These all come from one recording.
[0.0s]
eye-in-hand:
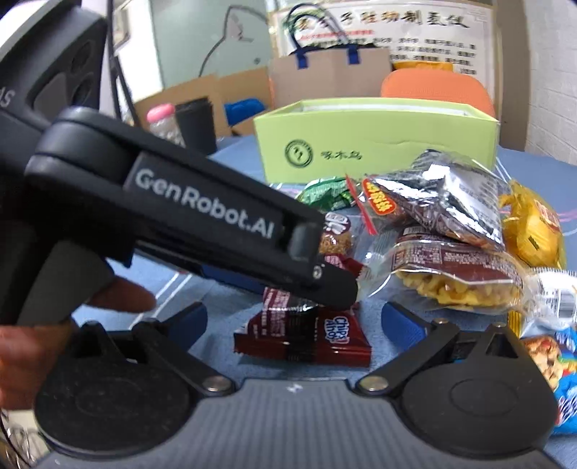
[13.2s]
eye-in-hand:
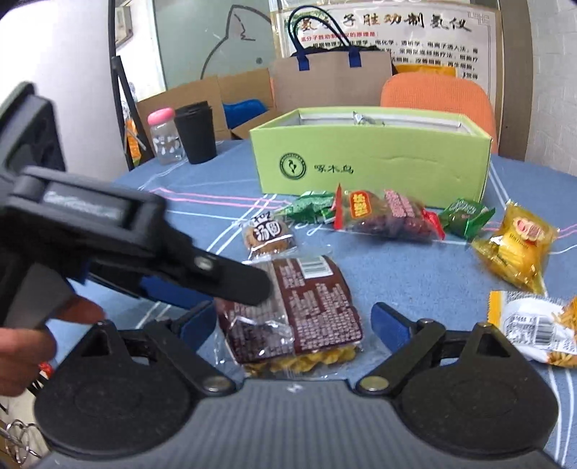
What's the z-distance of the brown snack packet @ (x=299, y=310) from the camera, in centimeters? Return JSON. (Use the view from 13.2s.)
{"estimate_cm": 14.5}
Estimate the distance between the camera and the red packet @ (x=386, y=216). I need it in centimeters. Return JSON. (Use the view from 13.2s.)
{"estimate_cm": 22.3}
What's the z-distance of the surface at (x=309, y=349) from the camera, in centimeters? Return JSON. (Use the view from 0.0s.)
{"estimate_cm": 12.7}
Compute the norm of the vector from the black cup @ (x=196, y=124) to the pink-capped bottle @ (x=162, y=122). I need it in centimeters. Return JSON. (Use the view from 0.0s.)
{"estimate_cm": 12.0}
